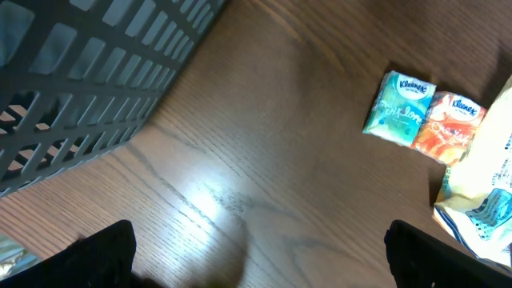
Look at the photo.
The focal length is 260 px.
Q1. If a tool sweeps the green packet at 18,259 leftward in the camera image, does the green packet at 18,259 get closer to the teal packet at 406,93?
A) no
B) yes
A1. A

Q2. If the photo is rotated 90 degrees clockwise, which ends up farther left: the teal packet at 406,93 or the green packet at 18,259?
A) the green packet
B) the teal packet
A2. A

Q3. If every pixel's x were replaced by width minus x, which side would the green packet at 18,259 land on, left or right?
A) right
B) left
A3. A

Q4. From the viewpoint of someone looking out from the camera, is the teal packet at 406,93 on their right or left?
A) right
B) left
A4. A

